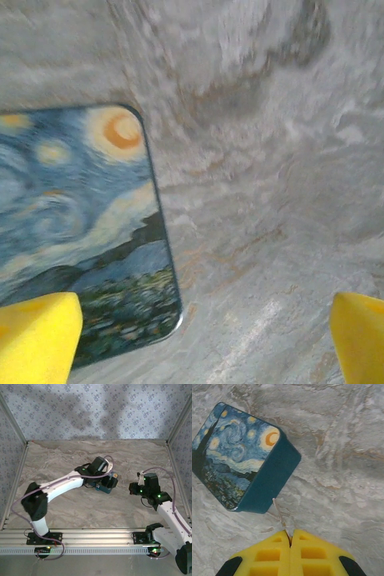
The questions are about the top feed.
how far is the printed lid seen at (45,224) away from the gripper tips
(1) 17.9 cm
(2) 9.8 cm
(2)
